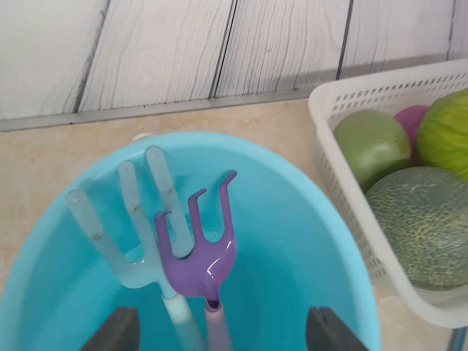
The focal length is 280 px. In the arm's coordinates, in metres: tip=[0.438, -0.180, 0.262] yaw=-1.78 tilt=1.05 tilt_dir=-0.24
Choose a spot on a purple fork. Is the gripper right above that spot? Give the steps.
Purple fork: at (197, 273)
Spot straight below the gripper: (197, 334)
Offset right in the image: about -0.004 m
Offset up in the image: about 0.026 m
Image right, in the arm's axes = (cos(yaw), sin(yaw)) = (cos(-1.78), sin(-1.78)) = (-0.208, -0.978)
Image up, in the arm's axes = (-sin(yaw), cos(yaw)) = (0.978, -0.208)
Move = offset right * image right + offset up * image up = -0.004 * (-0.208, -0.978) + 0.026 * (0.978, -0.208) = (0.026, -0.001) m
Target = tip + move = (0.438, -0.180) + (0.026, -0.001) = (0.464, -0.181) m
Distance to move = sqrt(0.026^2 + (-0.001)^2) = 0.026 m
Lined up (within 0.02 m)? 0.026 >= 0.02, so no
